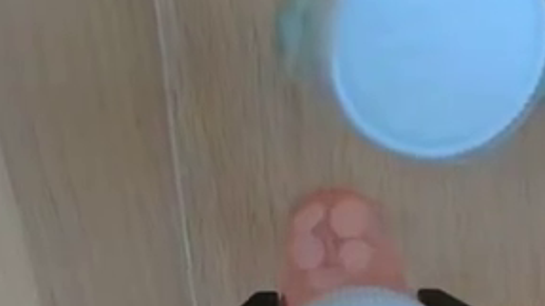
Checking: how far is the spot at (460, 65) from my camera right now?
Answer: 69 millimeters.
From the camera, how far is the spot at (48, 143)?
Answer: 172 millimeters.
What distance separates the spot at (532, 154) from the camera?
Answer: 140 millimeters.
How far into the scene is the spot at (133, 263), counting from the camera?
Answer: 182 millimeters.
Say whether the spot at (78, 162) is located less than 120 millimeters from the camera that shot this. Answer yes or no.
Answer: No.
